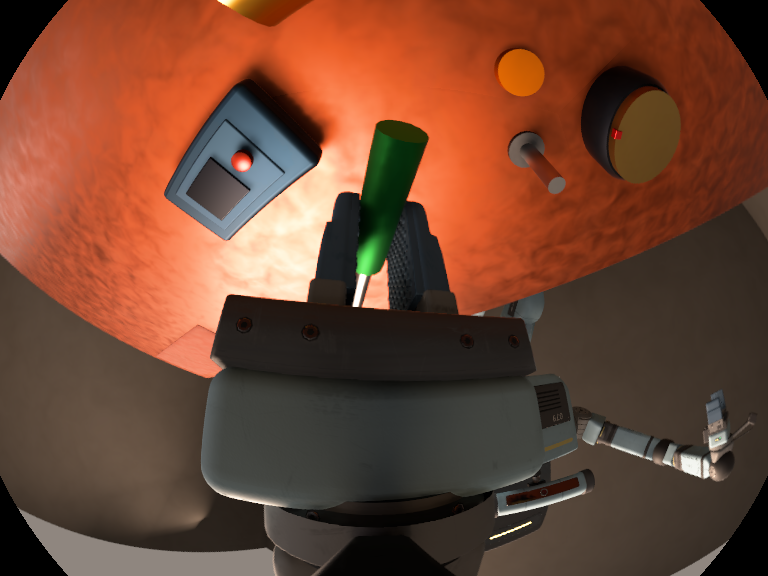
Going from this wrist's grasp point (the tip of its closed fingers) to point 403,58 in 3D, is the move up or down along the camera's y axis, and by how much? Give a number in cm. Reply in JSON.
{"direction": "up", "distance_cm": 21.0}

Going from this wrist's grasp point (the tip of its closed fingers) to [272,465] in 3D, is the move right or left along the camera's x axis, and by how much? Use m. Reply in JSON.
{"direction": "left", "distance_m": 0.019}

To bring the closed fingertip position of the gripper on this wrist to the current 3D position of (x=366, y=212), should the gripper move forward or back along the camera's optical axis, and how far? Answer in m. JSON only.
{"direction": "back", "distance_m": 0.021}

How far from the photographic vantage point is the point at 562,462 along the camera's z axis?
124.5 cm

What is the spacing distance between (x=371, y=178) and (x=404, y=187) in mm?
13

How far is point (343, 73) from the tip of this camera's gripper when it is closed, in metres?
0.219

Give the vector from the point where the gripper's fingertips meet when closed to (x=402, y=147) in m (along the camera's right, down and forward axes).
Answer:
(0.011, -0.016, -0.050)

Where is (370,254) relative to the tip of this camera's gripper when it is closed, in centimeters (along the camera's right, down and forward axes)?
(-0.2, 1.5, -0.1)

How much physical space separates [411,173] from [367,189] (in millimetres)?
19

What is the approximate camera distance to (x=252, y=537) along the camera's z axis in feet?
6.362

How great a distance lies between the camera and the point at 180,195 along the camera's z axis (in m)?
0.265

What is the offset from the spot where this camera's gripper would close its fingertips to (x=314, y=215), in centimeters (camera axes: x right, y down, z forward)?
(-10.4, -8.1, 25.4)

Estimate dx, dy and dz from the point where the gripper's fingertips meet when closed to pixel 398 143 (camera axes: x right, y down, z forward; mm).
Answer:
(9, -17, -51)

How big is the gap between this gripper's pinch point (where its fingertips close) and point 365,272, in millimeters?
27

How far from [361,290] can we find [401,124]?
10.5cm

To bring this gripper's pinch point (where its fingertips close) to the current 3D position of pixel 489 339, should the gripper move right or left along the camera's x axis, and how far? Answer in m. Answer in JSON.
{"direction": "right", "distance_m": 0.036}

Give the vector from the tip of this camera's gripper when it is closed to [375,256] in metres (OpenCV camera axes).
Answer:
(0.000, 0.016, 0.001)

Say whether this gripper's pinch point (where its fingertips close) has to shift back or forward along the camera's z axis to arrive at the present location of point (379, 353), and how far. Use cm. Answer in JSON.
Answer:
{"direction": "back", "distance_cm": 6.4}

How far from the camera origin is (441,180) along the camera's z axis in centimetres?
33.3

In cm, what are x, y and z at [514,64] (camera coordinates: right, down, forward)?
(14.1, -24.2, 17.8)
